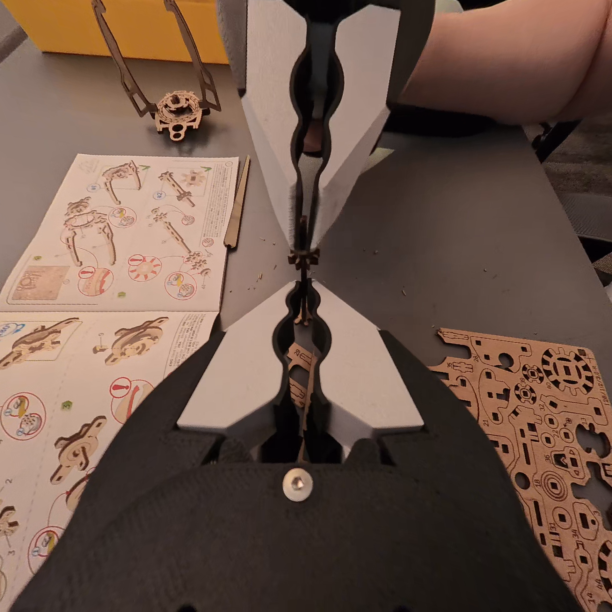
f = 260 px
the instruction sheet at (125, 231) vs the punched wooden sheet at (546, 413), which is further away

The instruction sheet lies farther out.

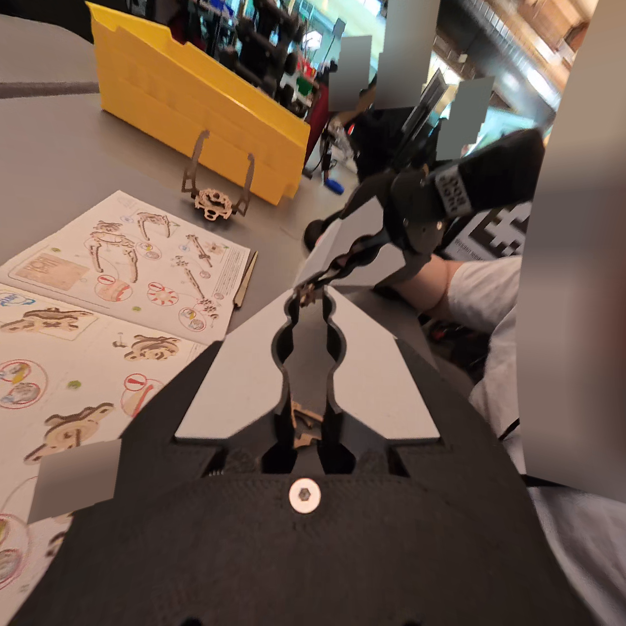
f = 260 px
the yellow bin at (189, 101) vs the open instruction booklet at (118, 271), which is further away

The yellow bin lies farther out.

